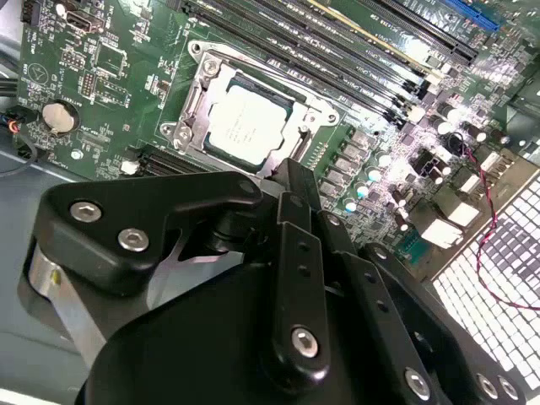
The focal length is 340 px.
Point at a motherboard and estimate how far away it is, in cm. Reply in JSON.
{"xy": [374, 92], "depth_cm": 20.8}
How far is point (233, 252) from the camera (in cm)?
12.4
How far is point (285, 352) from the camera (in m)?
0.061
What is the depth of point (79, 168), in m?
0.243
